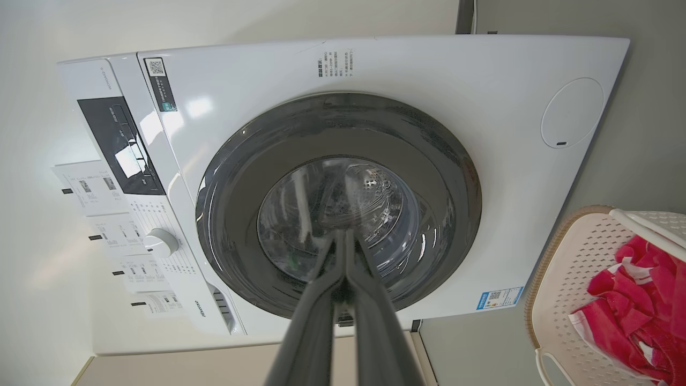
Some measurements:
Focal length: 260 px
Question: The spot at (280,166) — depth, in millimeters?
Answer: Estimated at 412 mm.

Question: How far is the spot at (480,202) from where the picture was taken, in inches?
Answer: About 19 in from the camera.

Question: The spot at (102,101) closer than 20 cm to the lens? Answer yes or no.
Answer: no

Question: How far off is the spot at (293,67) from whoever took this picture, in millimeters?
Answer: It's about 372 mm away.

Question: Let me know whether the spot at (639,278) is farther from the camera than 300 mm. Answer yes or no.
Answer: yes

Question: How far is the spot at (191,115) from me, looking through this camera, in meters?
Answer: 0.40 m from the camera.

